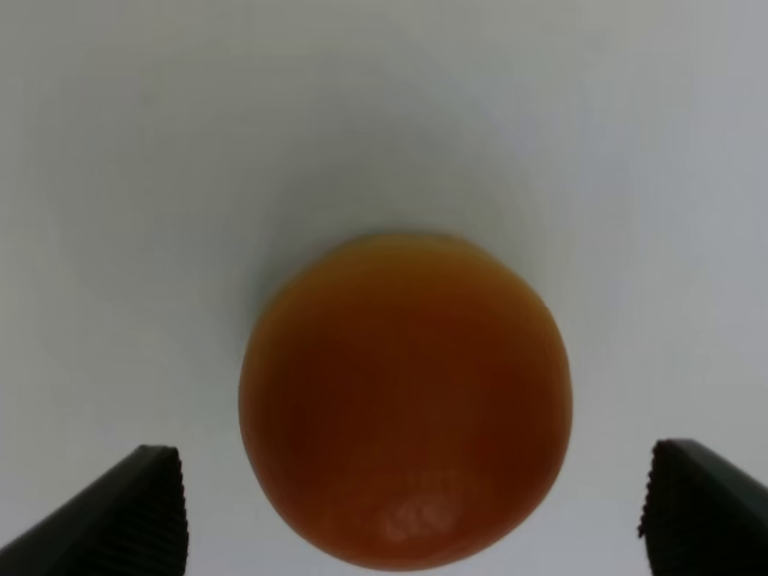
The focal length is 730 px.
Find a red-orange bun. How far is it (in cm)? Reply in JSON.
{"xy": [407, 397], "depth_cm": 13.2}
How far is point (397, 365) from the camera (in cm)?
13.3
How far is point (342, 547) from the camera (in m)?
0.143
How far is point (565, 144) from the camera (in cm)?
15.6
